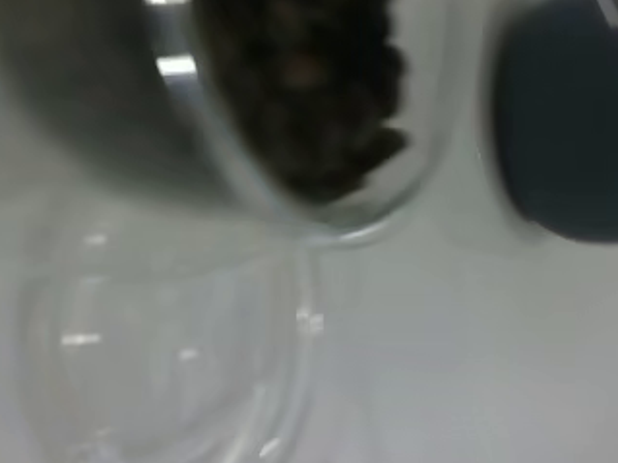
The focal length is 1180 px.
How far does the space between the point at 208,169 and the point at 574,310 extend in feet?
1.04

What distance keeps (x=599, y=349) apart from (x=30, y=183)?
303mm

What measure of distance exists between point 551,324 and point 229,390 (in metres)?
0.19

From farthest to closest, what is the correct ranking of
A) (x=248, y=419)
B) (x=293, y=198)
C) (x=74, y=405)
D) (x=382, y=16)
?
1. (x=248, y=419)
2. (x=74, y=405)
3. (x=382, y=16)
4. (x=293, y=198)

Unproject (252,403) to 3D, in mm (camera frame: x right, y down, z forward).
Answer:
(-13, 42, 287)

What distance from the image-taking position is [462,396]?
38.0 cm

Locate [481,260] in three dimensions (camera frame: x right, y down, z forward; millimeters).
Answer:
(57, 10, 390)

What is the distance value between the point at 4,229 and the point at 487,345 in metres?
0.21

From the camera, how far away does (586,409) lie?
460 millimetres

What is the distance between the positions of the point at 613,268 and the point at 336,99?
0.33 m

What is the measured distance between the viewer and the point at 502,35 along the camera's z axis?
0.40 metres

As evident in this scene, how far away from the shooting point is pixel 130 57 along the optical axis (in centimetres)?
15.7

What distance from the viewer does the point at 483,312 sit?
0.39 meters

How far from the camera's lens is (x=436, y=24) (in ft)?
1.21

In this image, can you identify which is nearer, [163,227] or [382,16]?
[382,16]

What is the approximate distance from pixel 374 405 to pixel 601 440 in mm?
170

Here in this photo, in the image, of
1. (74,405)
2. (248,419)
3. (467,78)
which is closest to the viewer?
(74,405)

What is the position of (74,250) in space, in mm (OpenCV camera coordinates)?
(-47, 4, 239)

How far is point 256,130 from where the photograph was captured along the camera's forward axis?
0.16 meters

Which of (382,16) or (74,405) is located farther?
(74,405)

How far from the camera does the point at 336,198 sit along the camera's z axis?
0.554ft

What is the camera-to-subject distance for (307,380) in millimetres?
307

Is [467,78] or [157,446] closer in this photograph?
[157,446]
